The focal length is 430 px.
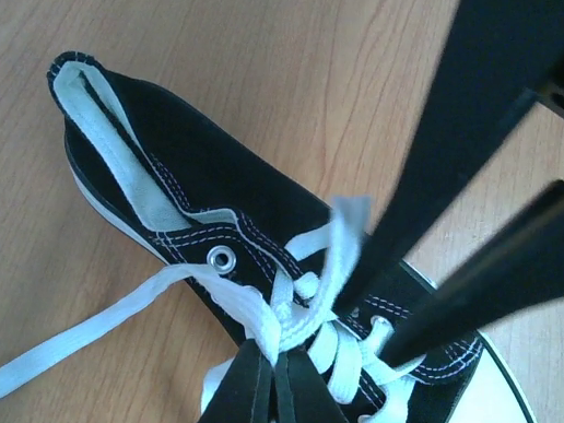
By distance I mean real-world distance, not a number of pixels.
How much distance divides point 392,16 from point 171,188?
0.185 metres

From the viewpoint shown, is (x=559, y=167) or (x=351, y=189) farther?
(x=559, y=167)

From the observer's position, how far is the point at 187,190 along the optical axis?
0.170m

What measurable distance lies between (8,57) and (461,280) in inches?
9.45

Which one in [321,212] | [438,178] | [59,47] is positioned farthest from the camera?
[59,47]

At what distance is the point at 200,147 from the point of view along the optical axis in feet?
0.585

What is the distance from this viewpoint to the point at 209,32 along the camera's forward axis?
0.240m

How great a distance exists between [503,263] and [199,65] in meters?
0.199

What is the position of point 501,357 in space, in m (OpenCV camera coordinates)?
(0.109, 0.073, 0.214)

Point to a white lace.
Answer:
[254, 314]

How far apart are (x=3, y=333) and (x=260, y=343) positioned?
0.155m

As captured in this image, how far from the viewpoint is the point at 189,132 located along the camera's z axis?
180 mm

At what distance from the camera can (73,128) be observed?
160mm

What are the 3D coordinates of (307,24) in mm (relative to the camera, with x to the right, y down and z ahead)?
(15, -110, 252)

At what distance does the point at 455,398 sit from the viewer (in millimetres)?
163

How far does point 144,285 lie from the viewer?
0.633ft

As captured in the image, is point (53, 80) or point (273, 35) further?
point (273, 35)

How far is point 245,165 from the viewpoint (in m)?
0.180
